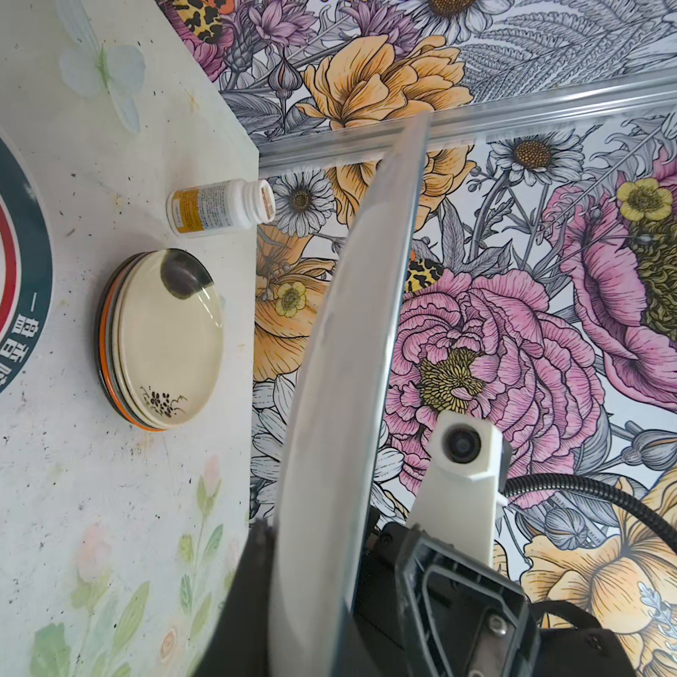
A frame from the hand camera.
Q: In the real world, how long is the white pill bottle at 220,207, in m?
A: around 0.113 meters
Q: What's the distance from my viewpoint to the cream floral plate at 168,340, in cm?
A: About 35.8 centimeters from the camera.
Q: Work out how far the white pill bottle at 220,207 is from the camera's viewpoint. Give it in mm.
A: The depth is 382 millimeters.
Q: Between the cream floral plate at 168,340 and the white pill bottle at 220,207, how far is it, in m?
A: I'd say 0.134 meters.
